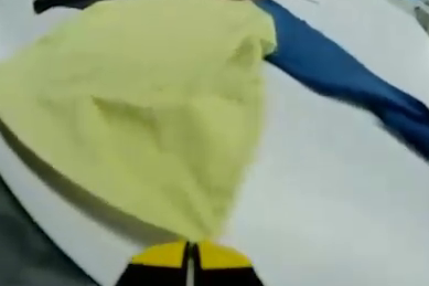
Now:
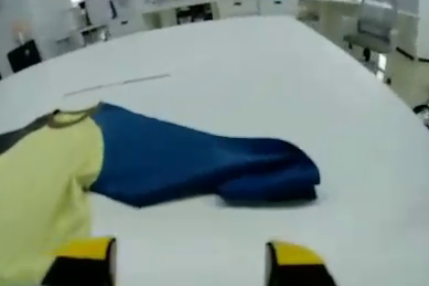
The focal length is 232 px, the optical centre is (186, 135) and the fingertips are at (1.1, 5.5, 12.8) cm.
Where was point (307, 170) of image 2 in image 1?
out of view
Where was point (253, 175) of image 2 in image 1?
[404, 116]
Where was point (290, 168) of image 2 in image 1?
[426, 127]
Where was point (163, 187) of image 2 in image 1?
[343, 87]
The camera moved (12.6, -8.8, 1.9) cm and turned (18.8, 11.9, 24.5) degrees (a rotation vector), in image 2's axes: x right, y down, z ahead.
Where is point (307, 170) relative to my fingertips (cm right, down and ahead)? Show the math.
Match in image 1: out of view, so can't triangulate
Depth by eye ≈ 19.2 cm
Right of the camera ≈ 11.1 cm
Down from the camera ≈ 3.2 cm
Offset = (right, down, depth) - fingertips = (11.1, 3.2, 19.2) - (1.1, 5.5, 12.8) = (10.0, -2.3, 6.4) cm
Would the fingertips close on that exact spot? no
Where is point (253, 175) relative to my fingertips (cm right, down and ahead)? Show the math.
Match in image 1: (404, 116)
Lens distortion: too large to triangulate
Depth by eye ≈ 21.9 cm
Right of the camera ≈ 6.5 cm
Down from the camera ≈ 3.8 cm
Offset = (right, down, depth) - fingertips = (6.5, 3.8, 21.9) - (1.1, 5.5, 12.8) = (5.4, -1.7, 9.1) cm
Would the fingertips close on that exact spot? no
